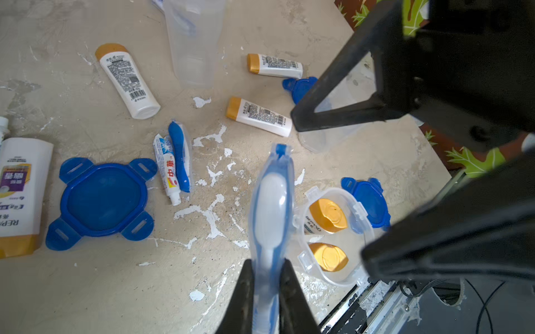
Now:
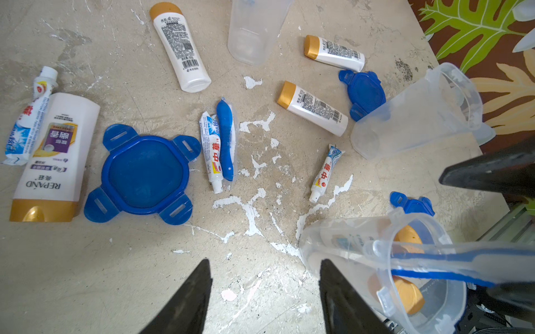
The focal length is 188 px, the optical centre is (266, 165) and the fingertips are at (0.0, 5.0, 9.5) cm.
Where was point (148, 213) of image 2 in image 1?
[110, 233]
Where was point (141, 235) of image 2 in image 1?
[105, 255]
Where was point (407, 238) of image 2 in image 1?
[329, 210]
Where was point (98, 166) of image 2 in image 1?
[57, 199]
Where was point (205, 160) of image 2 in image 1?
[161, 177]
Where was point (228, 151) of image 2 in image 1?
[183, 166]
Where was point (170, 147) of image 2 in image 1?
[126, 171]
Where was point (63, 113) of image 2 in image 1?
[16, 156]
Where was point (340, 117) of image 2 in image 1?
[284, 120]
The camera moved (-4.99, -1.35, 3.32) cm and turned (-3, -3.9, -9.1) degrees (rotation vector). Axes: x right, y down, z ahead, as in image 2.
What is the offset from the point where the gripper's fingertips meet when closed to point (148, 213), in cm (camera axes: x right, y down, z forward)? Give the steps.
Same point in image 1: (110, 233)
Lens distortion: small
Without the rotation = (110, 233) rotated by (3, 3.9, 9.1) degrees = (125, 196)
Parallax in x = 125 − 148 = -23 px
Pixels from centre = 125 − 266 = -141 px
Depth = (focal length × move right − pixels from centre × move ahead) ÷ parallax = (188 × (-4.99) − (-141) × 3.32) ÷ (-23) = (-938.12 − (-468.12)) ÷ (-23) = -470 ÷ (-23) = 20.4 cm
Right of the camera ≈ -12.8 cm
Down from the camera ≈ 4.9 cm
From the fingertips = (right, down, depth) − fingertips = (-12.8, 4.9, 20.4) − (0.0, 5.0, 9.5) = (-12.8, -0.1, 10.9) cm
Between the fingers? no
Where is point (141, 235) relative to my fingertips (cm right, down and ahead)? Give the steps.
Same point in image 1: (105, 255)
Lens distortion: small
Without the rotation = (105, 255) rotated by (3, 3.9, 9.1) degrees = (118, 215)
Parallax in x = 118 − 141 = -23 px
Pixels from centre = 118 − 266 = -148 px
Depth = (focal length × move right − pixels from centre × move ahead) ÷ parallax = (188 × (-4.99) − (-148) × 3.32) ÷ (-23) = (-938.12 − (-491.36)) ÷ (-23) = -446.76 ÷ (-23) = 19.4 cm
Right of the camera ≈ -12.9 cm
Down from the camera ≈ 6.8 cm
From the fingertips = (right, down, depth) − fingertips = (-12.9, 6.8, 19.4) − (0.0, 5.0, 9.5) = (-12.9, 1.8, 9.9) cm
Between the fingers? no
